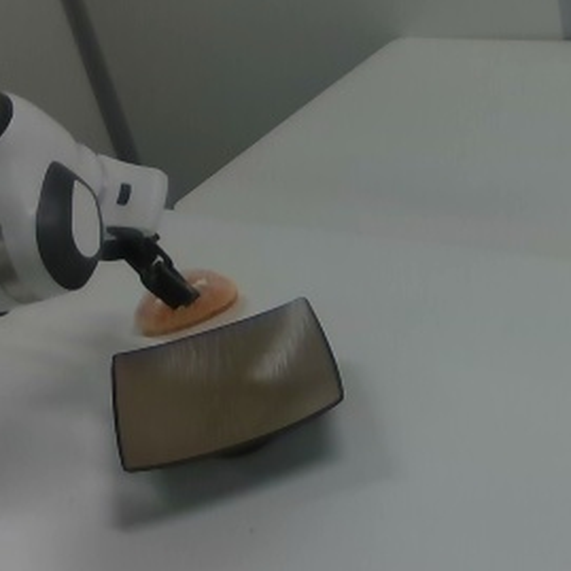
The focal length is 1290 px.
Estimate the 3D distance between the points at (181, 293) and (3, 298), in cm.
24.5
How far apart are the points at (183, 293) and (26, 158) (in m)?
0.27
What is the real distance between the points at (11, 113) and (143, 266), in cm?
24.8
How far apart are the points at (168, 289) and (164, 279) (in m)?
0.02
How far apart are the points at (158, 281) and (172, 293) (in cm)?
4.0
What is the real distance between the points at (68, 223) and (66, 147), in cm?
9.1
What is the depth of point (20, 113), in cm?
111.0
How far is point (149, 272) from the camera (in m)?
1.30
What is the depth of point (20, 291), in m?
1.12
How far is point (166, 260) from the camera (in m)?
1.34
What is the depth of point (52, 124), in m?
1.15
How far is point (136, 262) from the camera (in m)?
1.31
